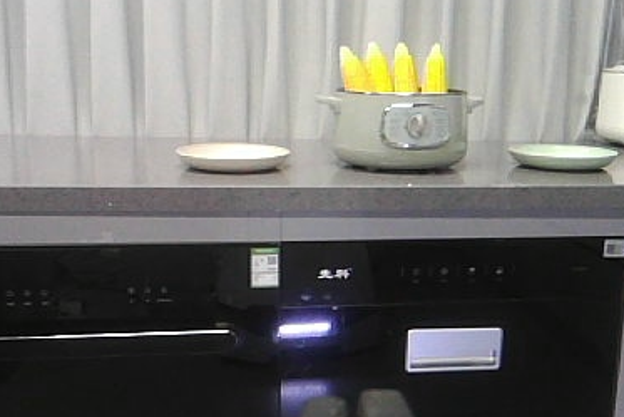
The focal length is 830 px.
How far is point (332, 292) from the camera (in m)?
1.336
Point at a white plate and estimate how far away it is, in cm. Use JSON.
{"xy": [221, 158], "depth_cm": 135.5}
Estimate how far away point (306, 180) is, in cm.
133.8
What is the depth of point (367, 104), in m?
1.396
